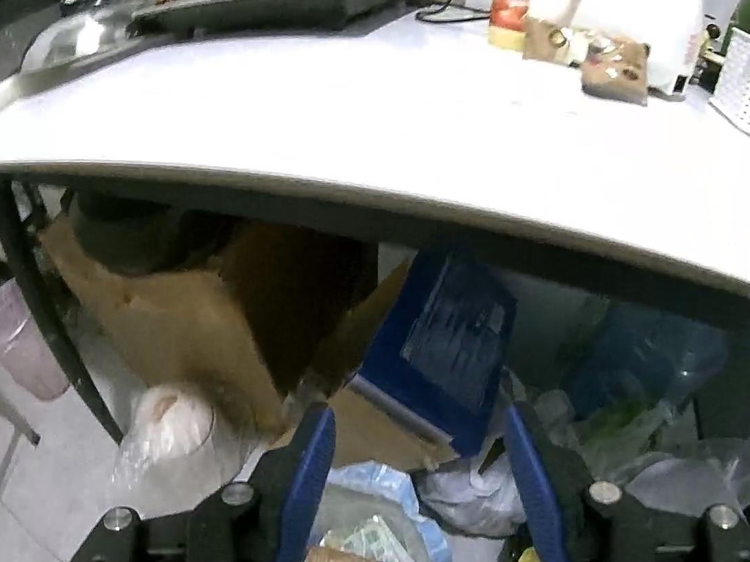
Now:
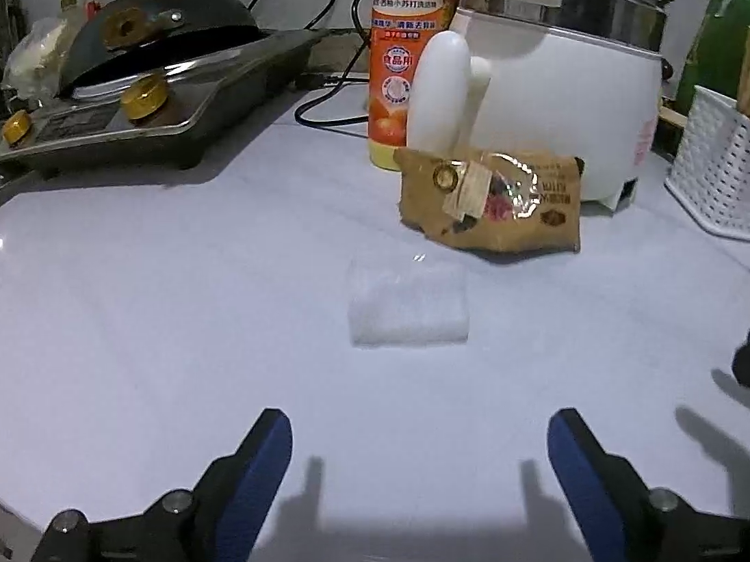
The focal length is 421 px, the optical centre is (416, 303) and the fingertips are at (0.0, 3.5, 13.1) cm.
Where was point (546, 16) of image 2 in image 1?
out of view
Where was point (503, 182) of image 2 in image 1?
[597, 46]
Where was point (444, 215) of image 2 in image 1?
[556, 60]
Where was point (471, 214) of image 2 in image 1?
[576, 60]
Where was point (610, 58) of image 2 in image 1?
out of view
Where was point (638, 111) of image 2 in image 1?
[687, 25]
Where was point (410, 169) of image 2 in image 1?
[533, 31]
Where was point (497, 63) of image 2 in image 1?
out of view
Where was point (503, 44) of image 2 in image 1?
out of view
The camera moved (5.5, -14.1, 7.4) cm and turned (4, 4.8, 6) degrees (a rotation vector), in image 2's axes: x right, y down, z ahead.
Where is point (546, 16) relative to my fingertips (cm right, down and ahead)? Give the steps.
In image 1: out of view, so can't triangulate
Estimated depth ≈ 20.9 cm
Right of the camera ≈ 8.1 cm
Down from the camera ≈ -18.0 cm
From the fingertips = (right, down, depth) − fingertips = (8.1, -18.0, 20.9) − (0.0, 3.5, 13.1) = (8.1, -21.5, 7.8) cm
Between the fingers? no
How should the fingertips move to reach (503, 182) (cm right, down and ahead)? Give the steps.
In image 1: (597, 46)
Lens distortion: too large to triangulate
Estimated depth ≈ 24.1 cm
Right of the camera ≈ 5.2 cm
Down from the camera ≈ -7.3 cm
From the fingertips = (right, down, depth) − fingertips = (5.2, -7.3, 24.1) − (0.0, 3.5, 13.1) = (5.2, -10.8, 11.0) cm
Between the fingers? no
